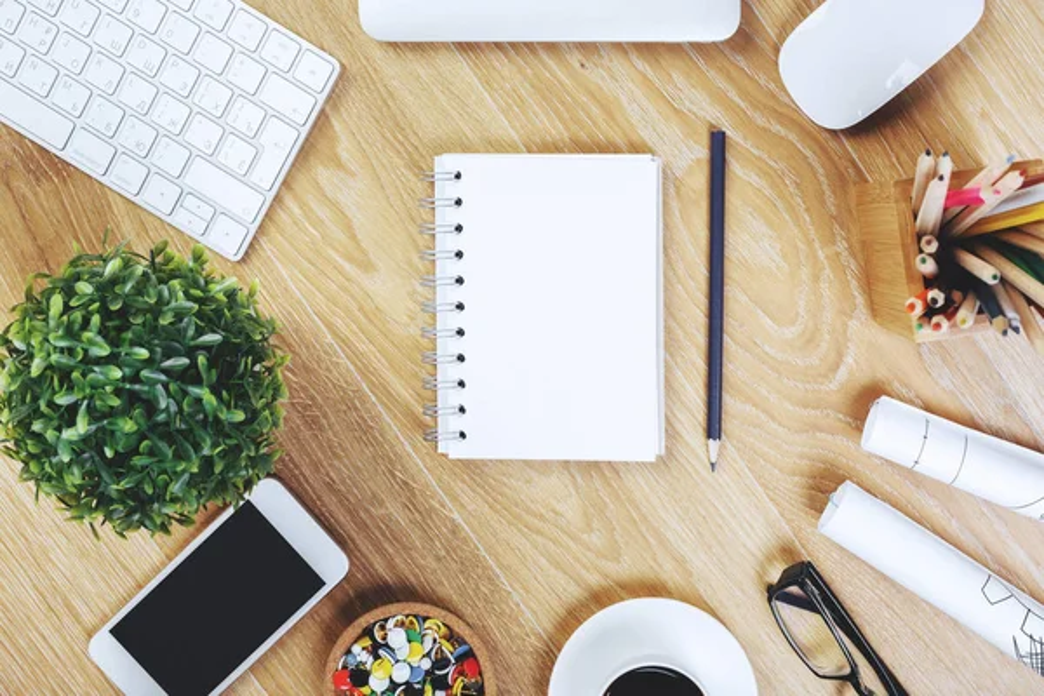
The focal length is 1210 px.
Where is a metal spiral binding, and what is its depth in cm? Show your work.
Position in the image: (442, 308)
Endpoints: (442, 173), (442, 441)
Span in the image = 441 - 173 = 268 px
Physical span ≈ 13.8 cm
Distance = focal length × physical span / span in the image = 1210 × 13.8 / 268 = 62.3 cm
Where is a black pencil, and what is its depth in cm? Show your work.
Position in the image: (717, 294)
Endpoints: (714, 468), (717, 131)
Span in the image = √((717 - 714)² + (468 - 131)²) = 337 px
Physical span ≈ 17.4 cm
Distance = focal length × physical span / span in the image = 1210 × 17.4 / 337 = 62.5 cm
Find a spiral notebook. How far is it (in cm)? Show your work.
Position in the image: (547, 308)
Endpoints: (543, 155), (550, 458)
Span in the image = √((550 - 543)² + (458 - 155)²) = 303 px
Physical span ≈ 15.5 cm
Distance = focal length × physical span / span in the image = 1210 × 15.5 / 303 = 61.9 cm
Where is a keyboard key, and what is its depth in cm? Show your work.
Position in the image: (225, 188)
Endpoints: (188, 166), (260, 211)
Span in the image = √((260 - 188)² + (211 - 166)²) = 85 px
Physical span ≈ 4.3 cm
Distance = focal length × physical span / span in the image = 1210 × 4.3 / 85 = 61.2 cm
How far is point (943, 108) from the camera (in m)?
0.613
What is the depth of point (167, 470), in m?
0.510
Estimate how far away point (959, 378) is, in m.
0.626
